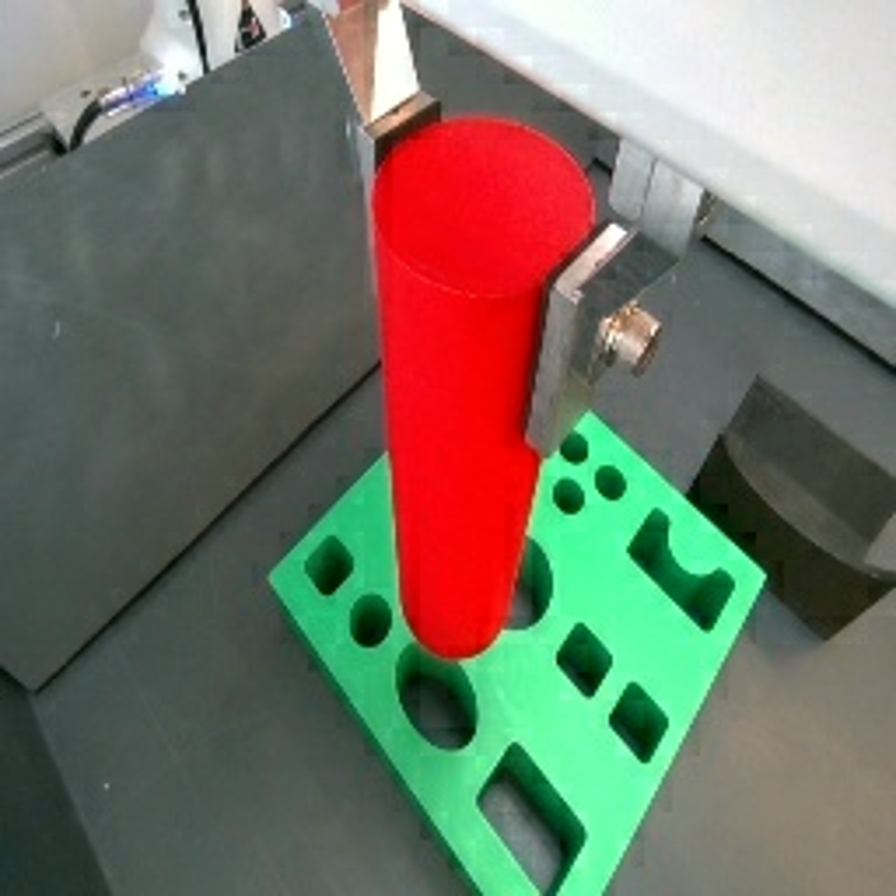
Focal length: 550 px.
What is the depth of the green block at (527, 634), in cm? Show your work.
Real span: about 22.7 cm
Endpoints: (397, 772), (667, 488)
Span in the image = sqrt((667 - 397)^2 + (772 - 488)^2) = 392 px
Distance = focal length * real span / span in the image = 550 * 22.7 / 392 = 31.8 cm
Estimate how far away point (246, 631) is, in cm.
38.5
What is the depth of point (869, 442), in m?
0.460
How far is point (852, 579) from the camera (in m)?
0.347
